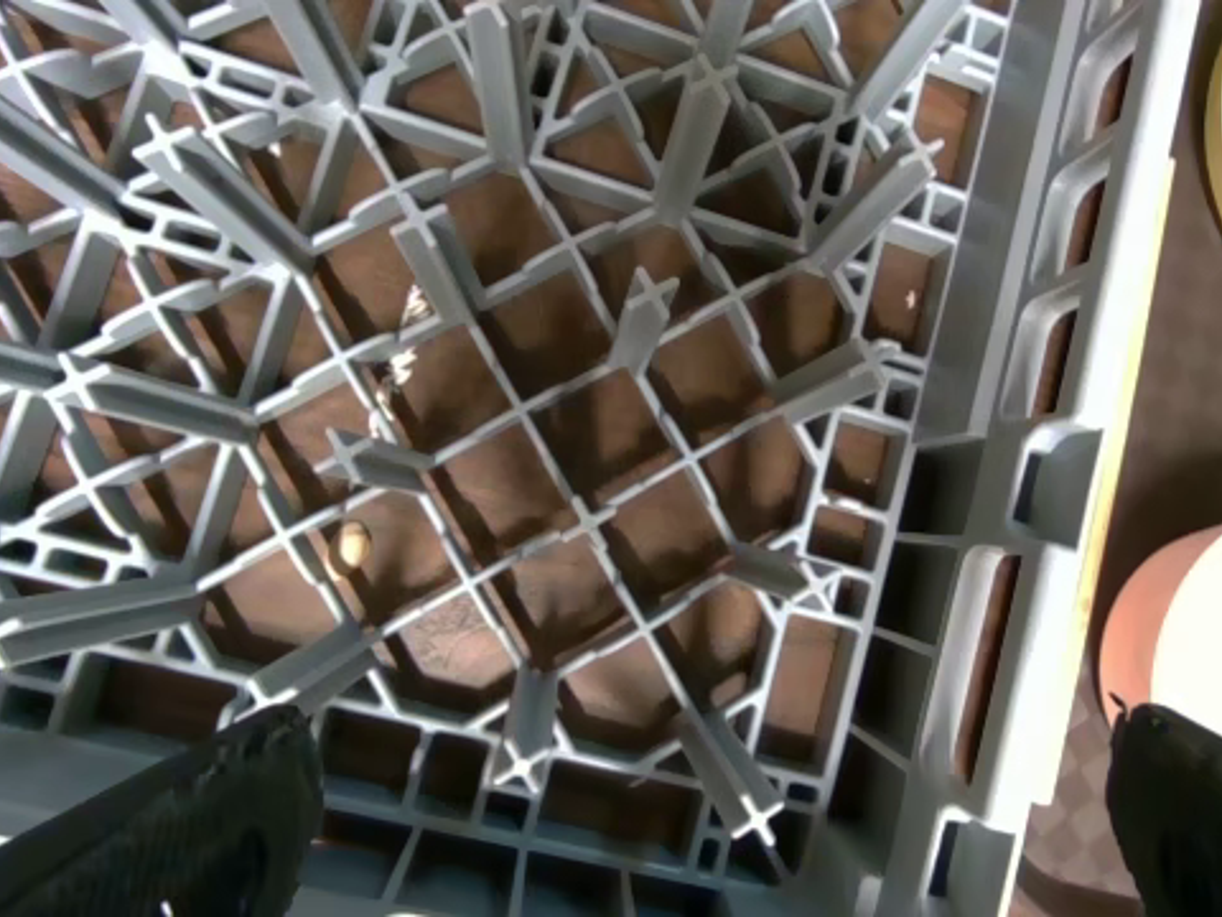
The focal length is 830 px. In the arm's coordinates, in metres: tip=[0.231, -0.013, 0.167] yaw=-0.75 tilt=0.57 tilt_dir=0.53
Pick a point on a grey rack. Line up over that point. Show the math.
Grey rack: at (894, 844)
Where the gripper would land: (604, 610)
Offset right in the picture ≈ 0.076 m
Offset up in the picture ≈ -0.058 m
Picture right, in the arm's axes = (cos(yaw), sin(yaw)) = (cos(-0.75), sin(-0.75)) = (0.732, -0.682)
Picture up, in the arm's axes = (-sin(yaw), cos(yaw)) = (0.682, 0.732)
Move = offset right × picture right + offset up × picture up = 0.076 × (0.732, -0.682) + (-0.058) × (0.682, 0.732) = (0.016, -0.094) m
New position = tip + move = (0.231, -0.013) + (0.016, -0.094) = (0.247, -0.107) m
Distance to move = √(0.016² + (-0.094)²) = 0.095 m
Lined up before moving (within 0.02 m)? 0.095 ≥ 0.02, so no
